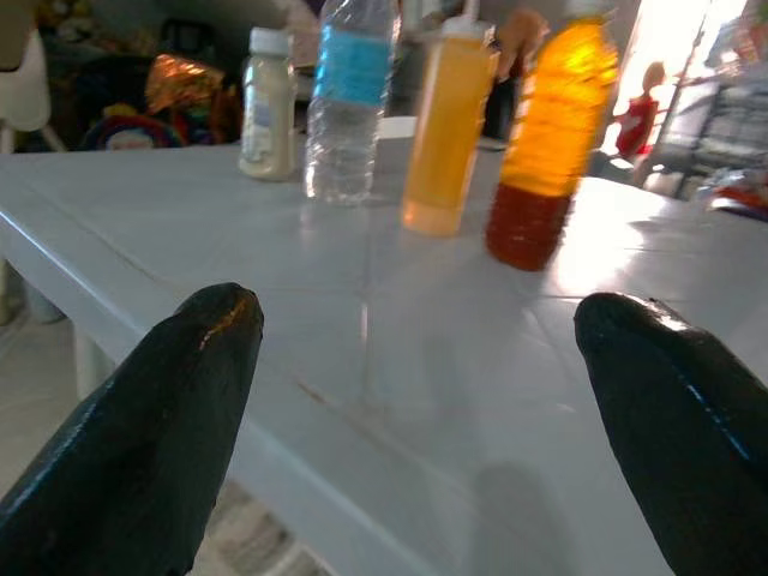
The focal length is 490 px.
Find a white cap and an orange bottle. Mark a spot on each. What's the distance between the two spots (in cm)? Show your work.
White cap: at (268, 41), depth ≈ 43.7 cm
Orange bottle: at (567, 93), depth ≈ 32.8 cm
Gap across the image ≈ 24.4 cm
Depth gap = 43.7 − 32.8 = 10.9 cm
Distance = √(gap across the image² + depth gap²) = √(24.4² + 10.9²) = 26.7 cm
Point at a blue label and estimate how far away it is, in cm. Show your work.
Position in the image: (355, 63)
Edge pixels: (320, 61), (389, 72)
Span in the image = √((389 − 320)² + (72 − 61)²) = 70 px
Physical span ≈ 5.8 cm
Distance = focal length × physical span ÷ span in the image = 490 × 5.8 ÷ 70 = 40.6 cm
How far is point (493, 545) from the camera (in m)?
0.16
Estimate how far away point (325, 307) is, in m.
0.28
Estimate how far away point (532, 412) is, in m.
0.22
